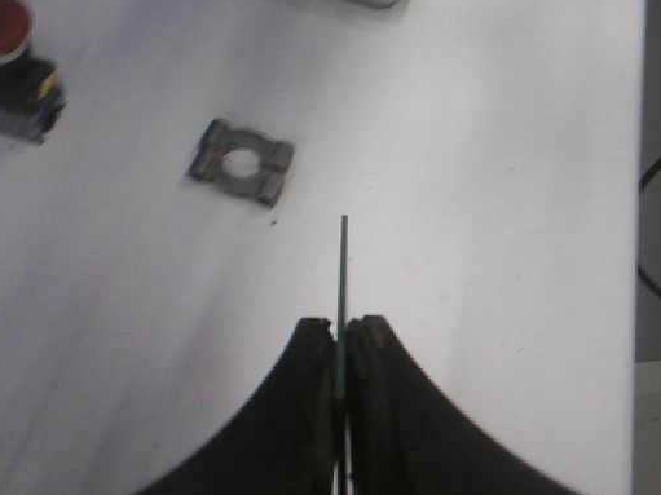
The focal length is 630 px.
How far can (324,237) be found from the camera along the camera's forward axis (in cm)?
36.2

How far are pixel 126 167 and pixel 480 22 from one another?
269mm

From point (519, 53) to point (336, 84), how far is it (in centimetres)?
13.6

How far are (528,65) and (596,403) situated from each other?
0.233m

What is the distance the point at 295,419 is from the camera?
0.085 metres

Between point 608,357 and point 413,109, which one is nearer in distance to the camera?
point 608,357

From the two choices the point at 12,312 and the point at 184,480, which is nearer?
the point at 184,480

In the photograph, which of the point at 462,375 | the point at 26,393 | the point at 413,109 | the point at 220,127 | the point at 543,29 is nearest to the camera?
the point at 26,393

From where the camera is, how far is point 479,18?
45.3 centimetres

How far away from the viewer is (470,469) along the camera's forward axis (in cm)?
7.0

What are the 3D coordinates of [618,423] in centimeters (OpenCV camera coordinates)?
(14.9, 9.1, 33.4)

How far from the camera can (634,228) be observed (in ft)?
1.276

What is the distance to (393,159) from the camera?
391 millimetres

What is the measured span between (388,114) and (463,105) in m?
0.053

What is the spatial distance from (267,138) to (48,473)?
205 mm

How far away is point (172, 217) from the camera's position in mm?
356

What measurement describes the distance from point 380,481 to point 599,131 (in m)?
0.393

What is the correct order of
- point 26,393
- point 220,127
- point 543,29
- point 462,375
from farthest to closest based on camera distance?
point 543,29, point 220,127, point 462,375, point 26,393

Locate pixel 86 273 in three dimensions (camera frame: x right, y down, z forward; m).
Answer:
(-0.128, 0.013, 0.337)

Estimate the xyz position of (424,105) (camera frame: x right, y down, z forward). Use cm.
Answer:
(6.2, -9.4, 41.3)

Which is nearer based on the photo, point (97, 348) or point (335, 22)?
point (97, 348)

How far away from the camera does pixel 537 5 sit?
0.466 m

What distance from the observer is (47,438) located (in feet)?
0.987
